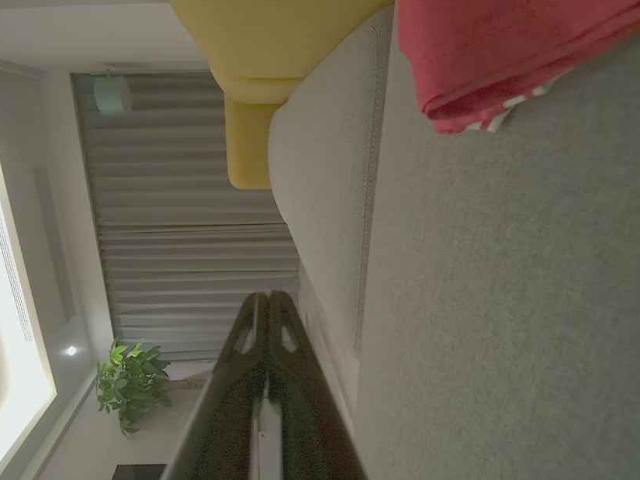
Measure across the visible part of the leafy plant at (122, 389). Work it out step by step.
Physical size ~ 71.7 cm
Endpoints: (100, 407), (160, 359)
Size in pixels = sqrt((160 - 100)**2 + (407 - 359)**2) = 77 px
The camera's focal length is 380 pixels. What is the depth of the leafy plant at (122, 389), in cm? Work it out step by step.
Depth = focal length * physical size / size in pixels = 380 * 71.7 / 77 = 353.8 cm
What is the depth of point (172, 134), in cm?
335.8
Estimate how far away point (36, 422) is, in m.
3.08
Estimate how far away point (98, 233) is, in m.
3.66
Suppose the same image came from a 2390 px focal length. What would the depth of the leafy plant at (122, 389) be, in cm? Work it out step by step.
Depth = focal length * physical size / size in pixels = 2390 * 71.7 / 77 = 2225.5 cm
